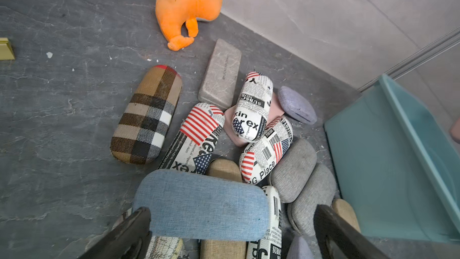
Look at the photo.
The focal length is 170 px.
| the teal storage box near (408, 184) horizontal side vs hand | Right. |
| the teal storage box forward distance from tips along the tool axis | 14.4cm. |
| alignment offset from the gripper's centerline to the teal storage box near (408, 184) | Right: 28.9cm and down: 12.4cm. |
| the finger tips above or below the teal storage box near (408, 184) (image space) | Below. |
